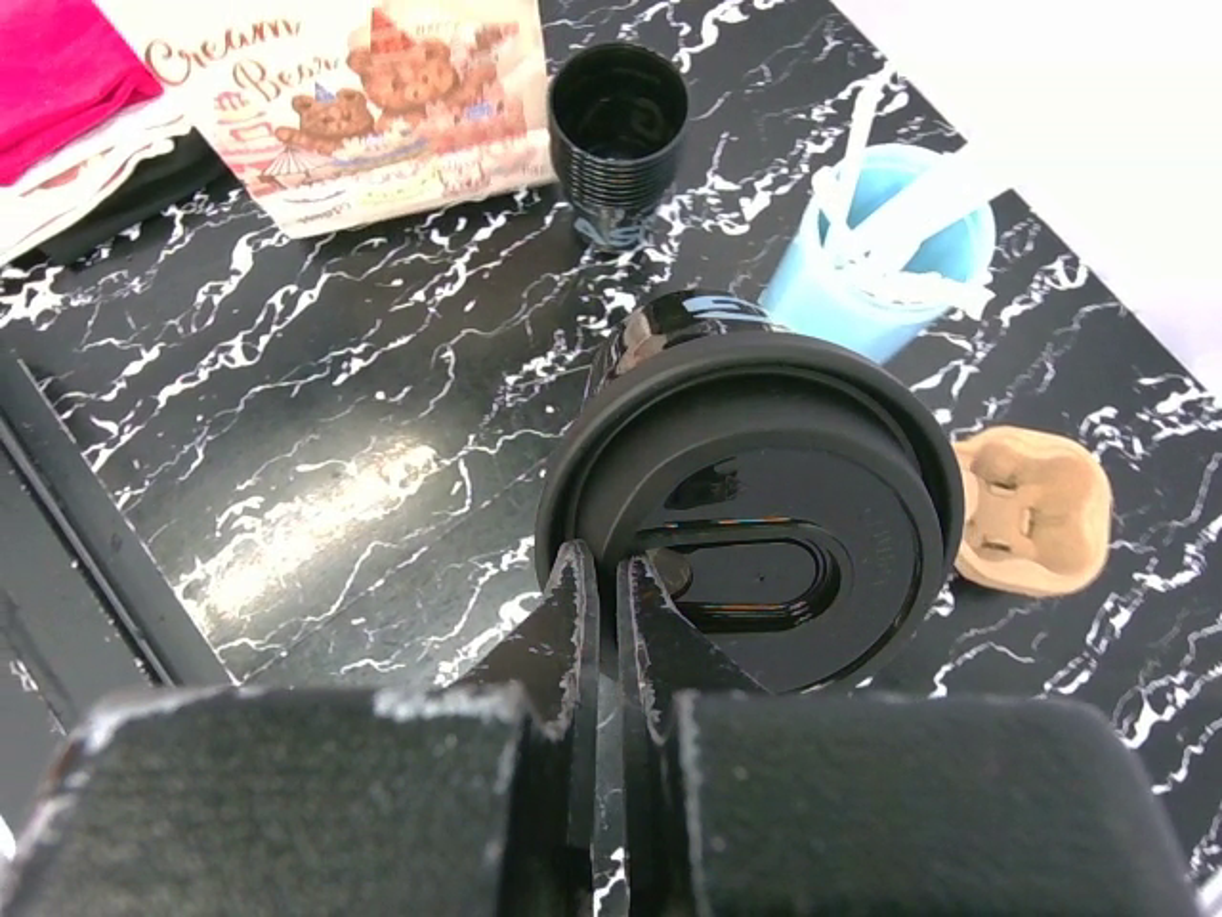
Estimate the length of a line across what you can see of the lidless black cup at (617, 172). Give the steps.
Physical size ≈ 13.6 cm
Edges: (617, 44), (617, 249)
Size in pixels = 249 - 44 = 205 px
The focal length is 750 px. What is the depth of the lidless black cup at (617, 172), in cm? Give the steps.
Distance from the camera = focal length * physical size / size in pixels = 750 * 13.6 / 205 = 49.8 cm
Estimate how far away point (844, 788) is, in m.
0.03
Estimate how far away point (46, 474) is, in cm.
53.7
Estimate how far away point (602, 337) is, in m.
0.57
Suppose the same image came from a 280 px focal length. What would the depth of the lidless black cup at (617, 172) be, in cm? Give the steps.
Distance from the camera = focal length * physical size / size in pixels = 280 * 13.6 / 205 = 18.6 cm
